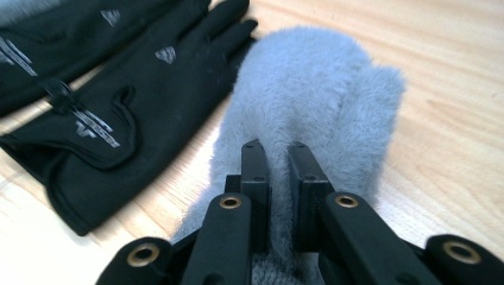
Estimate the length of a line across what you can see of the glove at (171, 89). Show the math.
True span ≈ 17.0 cm
Edges: (44, 185), (250, 32)
Apparent span = √((250 - 44)² + (185 - 32)²) = 257 px
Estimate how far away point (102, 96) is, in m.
0.17
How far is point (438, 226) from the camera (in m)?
0.13
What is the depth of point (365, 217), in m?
0.06
